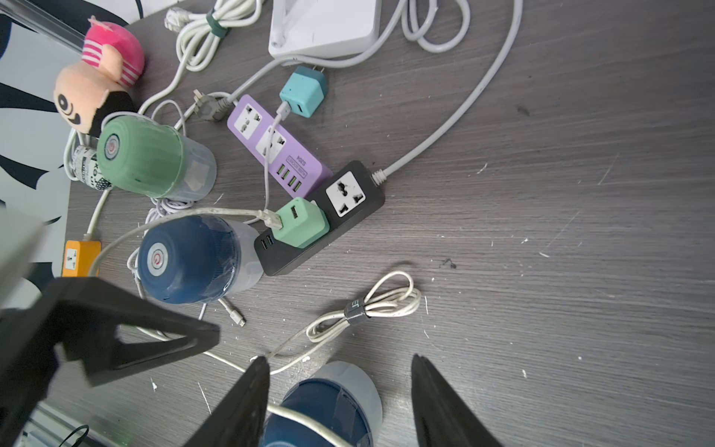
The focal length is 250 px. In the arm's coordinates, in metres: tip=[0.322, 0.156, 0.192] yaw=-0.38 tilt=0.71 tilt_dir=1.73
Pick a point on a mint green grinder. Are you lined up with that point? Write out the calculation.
Mint green grinder: pixel (150, 160)
Where the gripper would land if it went straight down: (413, 303)
Gap right in the picture ≈ -0.273 m
Gap up in the picture ≈ 0.141 m
Picture right, in the arm's axes = (cos(yaw), sin(yaw)) = (cos(-0.38), sin(-0.38)) = (0.929, -0.371)
Picture up, in the arm's axes = (-sin(yaw), cos(yaw)) = (0.371, 0.929)
Move = gap right × picture right + gap up × picture up = -0.273 × (0.929, -0.371) + 0.141 × (0.371, 0.929) = (-0.201, 0.232) m
Target = tip + move = (0.322, 0.156) + (-0.201, 0.232) = (0.121, 0.388) m
Length of the move = √((-0.201)² + 0.232²) = 0.307 m
Lined up (within 0.02 m)? 0.307 ≥ 0.02, so no
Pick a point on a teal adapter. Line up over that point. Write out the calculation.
Teal adapter: pixel (304, 92)
Where the gripper would land if it went straight down: (413, 303)
Gap right in the picture ≈ -0.112 m
Gap up in the picture ≈ 0.217 m
Picture right, in the arm's axes = (cos(yaw), sin(yaw)) = (cos(-0.38), sin(-0.38)) = (0.929, -0.371)
Picture up, in the arm's axes = (-sin(yaw), cos(yaw)) = (0.371, 0.929)
Move = gap right × picture right + gap up × picture up = -0.112 × (0.929, -0.371) + 0.217 × (0.371, 0.929) = (-0.024, 0.243) m
Target = tip + move = (0.322, 0.156) + (-0.024, 0.243) = (0.298, 0.399) m
Length of the move = √((-0.024)² + 0.243²) = 0.244 m
Lined up already (within 0.02 m)? 0.244 ≥ 0.02, so no
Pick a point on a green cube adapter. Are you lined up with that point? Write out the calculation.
Green cube adapter: pixel (304, 219)
Where the gripper would land if it went straight down: (413, 303)
Gap right in the picture ≈ -0.080 m
Gap up in the picture ≈ 0.070 m
Picture right, in the arm's axes = (cos(yaw), sin(yaw)) = (cos(-0.38), sin(-0.38)) = (0.929, -0.371)
Picture up, in the arm's axes = (-sin(yaw), cos(yaw)) = (0.371, 0.929)
Move = gap right × picture right + gap up × picture up = -0.080 × (0.929, -0.371) + 0.070 × (0.371, 0.929) = (-0.048, 0.095) m
Target = tip + move = (0.322, 0.156) + (-0.048, 0.095) = (0.274, 0.251) m
Length of the move = √((-0.048)² + 0.095²) = 0.106 m
Lined up (within 0.02 m)? 0.106 ≥ 0.02, so no
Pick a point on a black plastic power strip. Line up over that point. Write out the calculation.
Black plastic power strip: pixel (279, 256)
Where the gripper would land if it went straight down: (413, 303)
Gap right in the picture ≈ -0.124 m
Gap up in the picture ≈ 0.041 m
Picture right, in the arm's axes = (cos(yaw), sin(yaw)) = (cos(-0.38), sin(-0.38)) = (0.929, -0.371)
Picture up, in the arm's axes = (-sin(yaw), cos(yaw)) = (0.371, 0.929)
Move = gap right × picture right + gap up × picture up = -0.124 × (0.929, -0.371) + 0.041 × (0.371, 0.929) = (-0.100, 0.084) m
Target = tip + move = (0.322, 0.156) + (-0.100, 0.084) = (0.222, 0.240) m
Length of the move = √((-0.100)² + 0.084²) = 0.131 m
Lined up already (within 0.02 m)? 0.131 ≥ 0.02, so no
